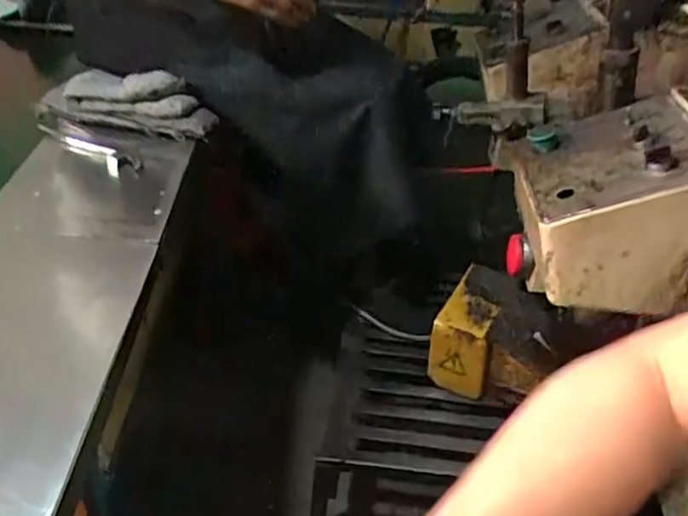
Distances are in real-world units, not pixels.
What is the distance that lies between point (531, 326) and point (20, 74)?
1.209 metres

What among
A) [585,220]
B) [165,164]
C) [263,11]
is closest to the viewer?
[585,220]

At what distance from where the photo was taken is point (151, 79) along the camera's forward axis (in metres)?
1.008

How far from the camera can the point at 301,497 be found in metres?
1.196

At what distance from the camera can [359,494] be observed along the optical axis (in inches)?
48.84

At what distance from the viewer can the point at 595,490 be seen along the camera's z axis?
0.348 metres

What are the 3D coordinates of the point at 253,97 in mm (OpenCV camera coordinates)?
(-146, -259, 1071)

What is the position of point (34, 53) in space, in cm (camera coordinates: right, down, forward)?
(-62.4, -41.3, 134.1)

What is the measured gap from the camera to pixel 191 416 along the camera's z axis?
116.6 centimetres

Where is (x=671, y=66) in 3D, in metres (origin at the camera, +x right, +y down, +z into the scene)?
(0.647, -0.378, 1.314)

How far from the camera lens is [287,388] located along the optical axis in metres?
1.183

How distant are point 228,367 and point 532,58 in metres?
0.791

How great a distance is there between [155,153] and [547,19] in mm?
914

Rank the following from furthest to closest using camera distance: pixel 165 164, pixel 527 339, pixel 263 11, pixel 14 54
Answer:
1. pixel 14 54
2. pixel 527 339
3. pixel 165 164
4. pixel 263 11

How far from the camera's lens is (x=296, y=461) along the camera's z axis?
117.4 cm

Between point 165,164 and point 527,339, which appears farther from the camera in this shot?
point 527,339

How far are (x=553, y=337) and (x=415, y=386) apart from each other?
0.275 metres

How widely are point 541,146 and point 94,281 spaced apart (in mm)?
636

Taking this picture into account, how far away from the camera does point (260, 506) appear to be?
118.3 cm

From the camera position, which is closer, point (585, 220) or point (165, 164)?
point (585, 220)

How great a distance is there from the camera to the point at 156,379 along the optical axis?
1.185 meters

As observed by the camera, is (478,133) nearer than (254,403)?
No

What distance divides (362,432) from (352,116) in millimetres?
557
